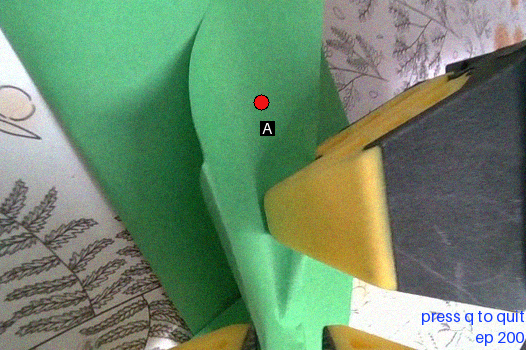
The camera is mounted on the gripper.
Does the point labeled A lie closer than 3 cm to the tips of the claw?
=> no
